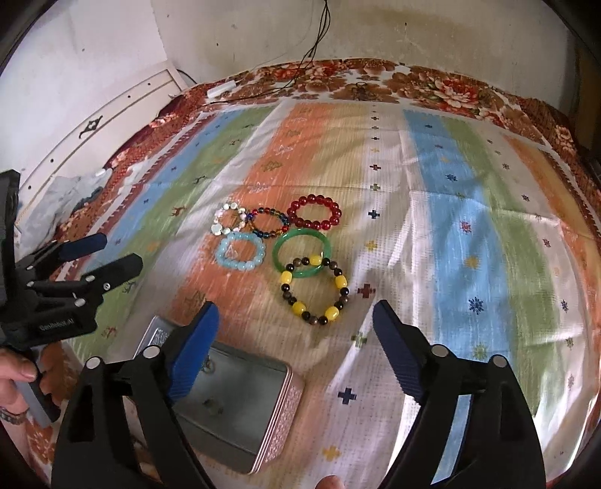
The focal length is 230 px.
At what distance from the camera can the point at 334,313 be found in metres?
0.228

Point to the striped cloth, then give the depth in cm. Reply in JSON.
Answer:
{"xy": [469, 233], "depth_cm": 26.1}

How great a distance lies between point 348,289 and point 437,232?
14.9cm

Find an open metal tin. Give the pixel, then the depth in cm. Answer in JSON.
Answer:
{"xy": [233, 398], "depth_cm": 12.9}

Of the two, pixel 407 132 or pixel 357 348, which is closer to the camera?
pixel 357 348

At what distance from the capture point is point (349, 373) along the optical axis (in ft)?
0.612

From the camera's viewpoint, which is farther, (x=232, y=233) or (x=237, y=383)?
(x=232, y=233)

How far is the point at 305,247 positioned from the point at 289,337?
0.118 meters

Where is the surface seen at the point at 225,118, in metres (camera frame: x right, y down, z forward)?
(-0.240, -0.414, 0.641)

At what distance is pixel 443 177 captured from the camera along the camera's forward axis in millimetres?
334

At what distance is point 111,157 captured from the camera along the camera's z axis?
25.94 inches

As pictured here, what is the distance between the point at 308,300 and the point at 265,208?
0.540 feet

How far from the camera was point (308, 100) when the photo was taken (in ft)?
2.069

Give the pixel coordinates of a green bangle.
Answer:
[301,253]

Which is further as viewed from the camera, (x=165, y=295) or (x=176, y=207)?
(x=176, y=207)

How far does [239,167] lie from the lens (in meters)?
0.436

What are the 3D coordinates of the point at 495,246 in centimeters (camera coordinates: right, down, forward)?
(27.7, 0.1, 24.0)

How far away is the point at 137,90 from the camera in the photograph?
28.97 inches

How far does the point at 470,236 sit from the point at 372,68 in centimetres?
80.0

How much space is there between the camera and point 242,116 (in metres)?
0.623
